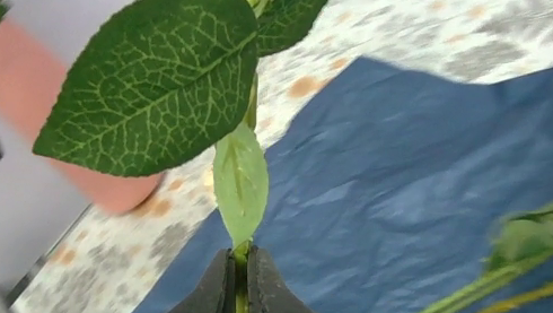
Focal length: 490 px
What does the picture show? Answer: A dark gripper at the bottom edge holds a green leafy stem above a dark blue sheet on a speckled surface, with a blurry pinkish object to the left and more greenery to the right.
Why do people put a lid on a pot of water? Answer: A lid traps heat so the water boils sooner.
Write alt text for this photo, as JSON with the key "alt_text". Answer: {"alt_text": "Gripper holding a green leafy stem over a dark blue sheet on a speckled surface"}
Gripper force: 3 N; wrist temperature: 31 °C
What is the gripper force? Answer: 3 N
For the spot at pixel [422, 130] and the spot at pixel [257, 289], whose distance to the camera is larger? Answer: The spot at pixel [422, 130], I'd say.
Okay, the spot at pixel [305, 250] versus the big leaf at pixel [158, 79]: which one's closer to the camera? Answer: The big leaf at pixel [158, 79] sits closer.
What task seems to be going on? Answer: The gripper seems to be picking up or moving a leafy stem.
